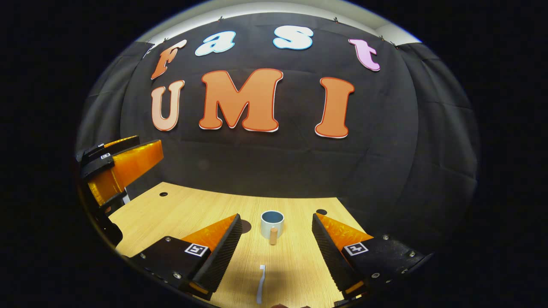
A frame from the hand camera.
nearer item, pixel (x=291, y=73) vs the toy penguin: Toy penguin not visible
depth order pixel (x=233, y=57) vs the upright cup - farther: Pixel (x=233, y=57)
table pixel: (x=192, y=209)
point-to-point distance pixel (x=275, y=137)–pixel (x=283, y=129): 5cm
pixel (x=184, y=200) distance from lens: 57cm
